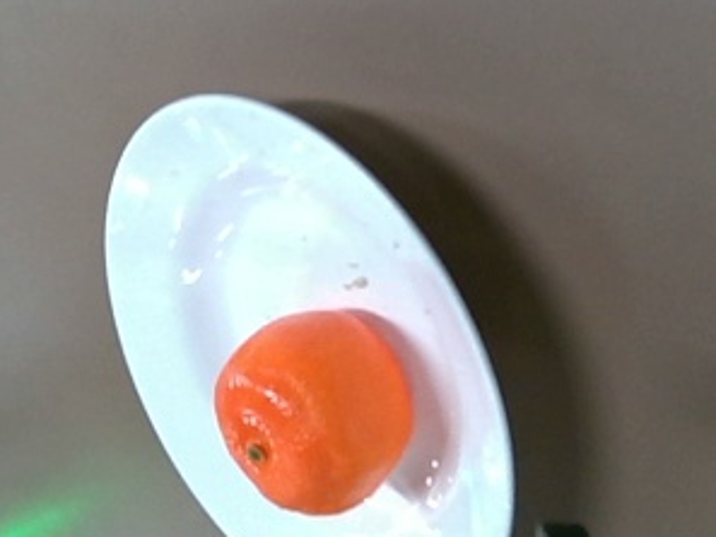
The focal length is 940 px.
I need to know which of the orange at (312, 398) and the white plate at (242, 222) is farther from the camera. white plate
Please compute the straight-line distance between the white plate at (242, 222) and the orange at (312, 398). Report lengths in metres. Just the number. 0.096
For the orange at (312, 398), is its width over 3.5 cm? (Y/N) Y.
